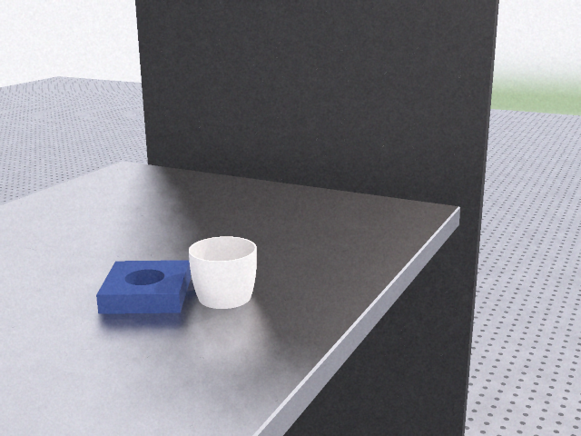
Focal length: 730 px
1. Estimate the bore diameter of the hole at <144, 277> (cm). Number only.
4.1
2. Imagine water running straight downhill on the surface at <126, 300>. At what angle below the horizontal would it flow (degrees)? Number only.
90
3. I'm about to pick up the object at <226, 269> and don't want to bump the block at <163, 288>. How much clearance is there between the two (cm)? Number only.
0.9
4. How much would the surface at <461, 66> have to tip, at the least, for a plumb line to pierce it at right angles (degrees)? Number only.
90
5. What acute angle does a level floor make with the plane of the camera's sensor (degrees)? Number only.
71
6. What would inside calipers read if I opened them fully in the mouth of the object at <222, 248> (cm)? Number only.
6.5
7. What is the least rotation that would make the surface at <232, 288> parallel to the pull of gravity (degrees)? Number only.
8
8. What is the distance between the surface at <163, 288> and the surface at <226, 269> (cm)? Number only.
7.0
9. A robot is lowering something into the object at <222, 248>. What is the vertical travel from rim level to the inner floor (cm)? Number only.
5.2
